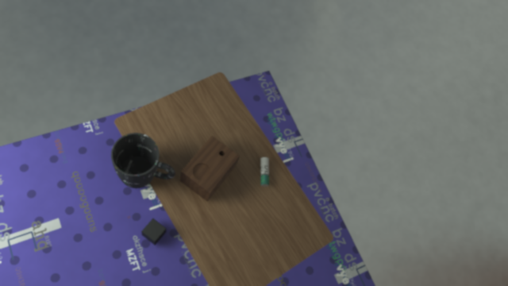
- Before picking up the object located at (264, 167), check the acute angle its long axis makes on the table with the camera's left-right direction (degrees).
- about 90°
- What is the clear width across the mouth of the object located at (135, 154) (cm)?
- about 6.7 cm
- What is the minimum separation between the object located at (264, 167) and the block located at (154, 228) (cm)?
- about 17.7 cm
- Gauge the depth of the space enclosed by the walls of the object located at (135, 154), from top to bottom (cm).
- about 7.7 cm
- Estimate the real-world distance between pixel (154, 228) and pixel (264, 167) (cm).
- about 21.5 cm
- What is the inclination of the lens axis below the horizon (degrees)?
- about 64°
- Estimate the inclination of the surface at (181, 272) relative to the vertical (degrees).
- about 90°
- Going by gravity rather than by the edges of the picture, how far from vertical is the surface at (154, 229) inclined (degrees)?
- about 90°
